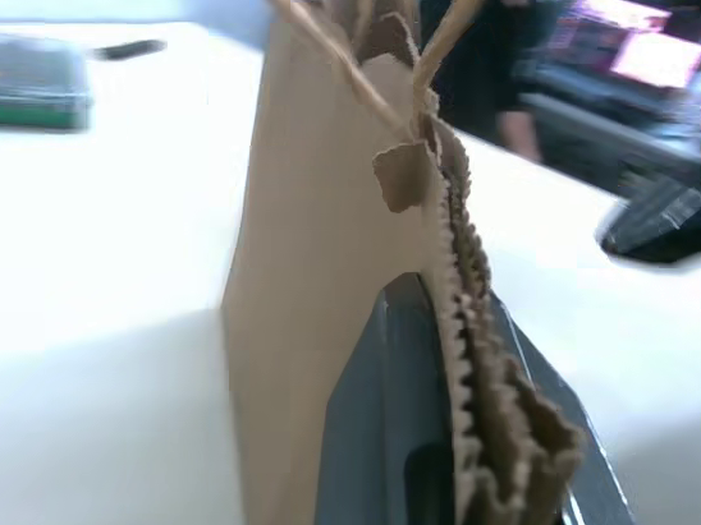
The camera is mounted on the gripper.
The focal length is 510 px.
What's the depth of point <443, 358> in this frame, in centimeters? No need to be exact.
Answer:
7
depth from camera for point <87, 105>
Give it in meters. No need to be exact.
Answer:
0.47
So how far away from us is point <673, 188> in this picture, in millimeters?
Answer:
168
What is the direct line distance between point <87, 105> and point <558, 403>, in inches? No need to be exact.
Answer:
20
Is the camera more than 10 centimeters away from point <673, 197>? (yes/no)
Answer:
yes
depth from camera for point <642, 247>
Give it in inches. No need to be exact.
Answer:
6
